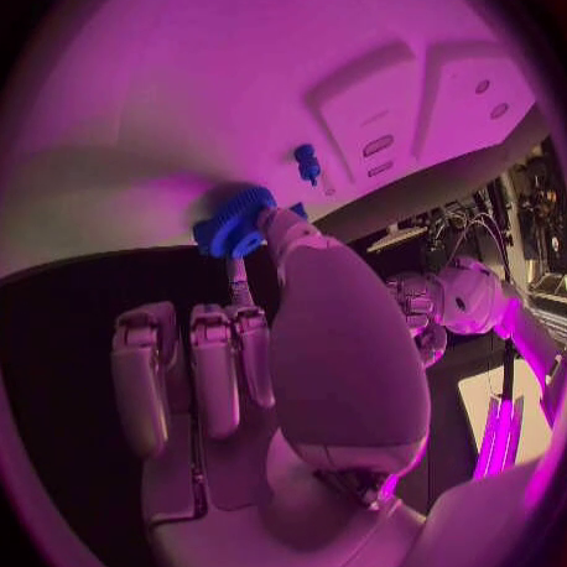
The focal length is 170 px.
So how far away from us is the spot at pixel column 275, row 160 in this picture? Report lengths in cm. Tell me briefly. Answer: Maybe 9.6 cm.
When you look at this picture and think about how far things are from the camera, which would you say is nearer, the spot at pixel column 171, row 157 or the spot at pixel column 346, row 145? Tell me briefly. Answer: Pretty sure it's the spot at pixel column 171, row 157.
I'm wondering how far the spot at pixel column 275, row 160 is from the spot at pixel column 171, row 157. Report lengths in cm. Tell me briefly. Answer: Straight line: 6.2 cm.
